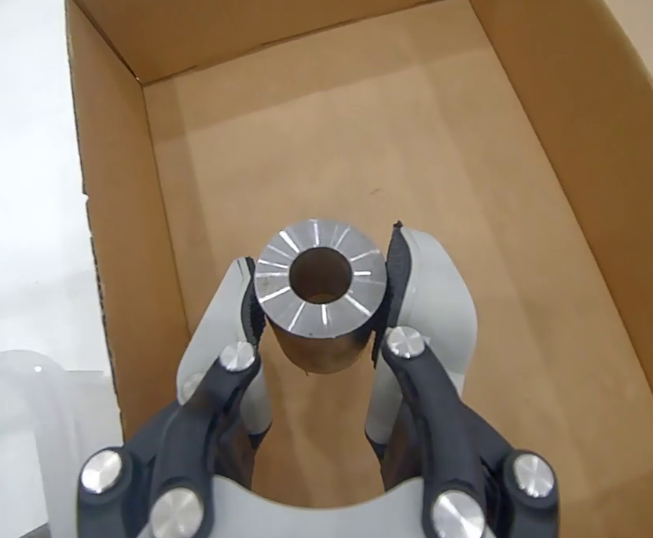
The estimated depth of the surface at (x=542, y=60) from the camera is 17.1 centimeters.
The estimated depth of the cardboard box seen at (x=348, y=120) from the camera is 19.9 centimeters.
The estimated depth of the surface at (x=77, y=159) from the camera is 21.1 centimeters.
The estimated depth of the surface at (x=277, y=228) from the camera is 19.1 centimeters.
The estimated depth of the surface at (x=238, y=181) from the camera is 19.7 centimeters.
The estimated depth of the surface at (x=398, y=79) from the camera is 20.2 centimeters.
